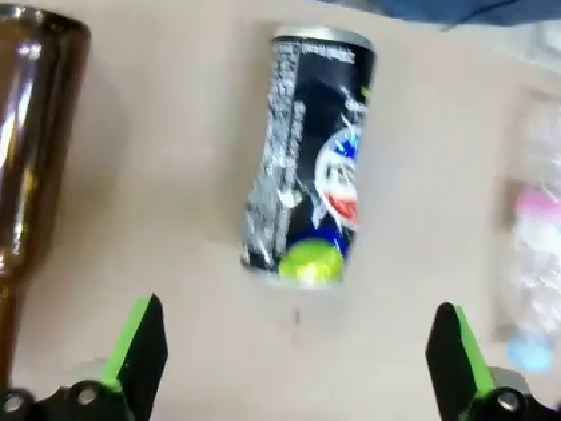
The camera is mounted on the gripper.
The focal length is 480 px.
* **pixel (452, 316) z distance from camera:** 0.13 meters
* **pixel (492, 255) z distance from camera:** 0.30 meters
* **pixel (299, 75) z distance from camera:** 0.21 meters
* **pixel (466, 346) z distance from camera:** 0.11 meters
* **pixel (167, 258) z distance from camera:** 0.25 meters
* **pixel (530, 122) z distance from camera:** 0.29 meters
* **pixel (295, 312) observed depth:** 0.28 meters
